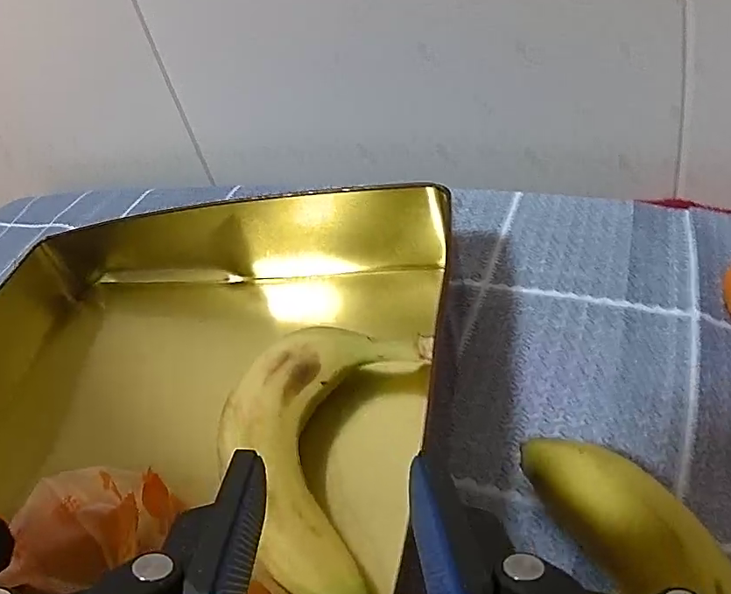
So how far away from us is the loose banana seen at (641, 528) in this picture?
~13.0 cm.
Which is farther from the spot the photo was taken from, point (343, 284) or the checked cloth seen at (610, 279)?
Point (343, 284).
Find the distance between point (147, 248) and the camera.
~31.1 cm.
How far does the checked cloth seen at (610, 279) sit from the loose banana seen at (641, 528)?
~14.1 cm.
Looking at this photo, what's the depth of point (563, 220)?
~28.5 cm.
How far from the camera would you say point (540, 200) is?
~30.3 cm.
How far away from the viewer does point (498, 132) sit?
~33.5 cm.
